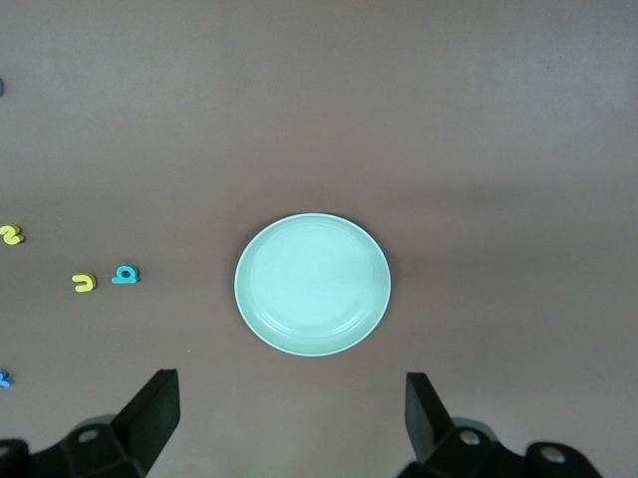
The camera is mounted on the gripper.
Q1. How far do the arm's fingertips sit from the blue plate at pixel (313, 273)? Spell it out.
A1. thirty-four centimetres

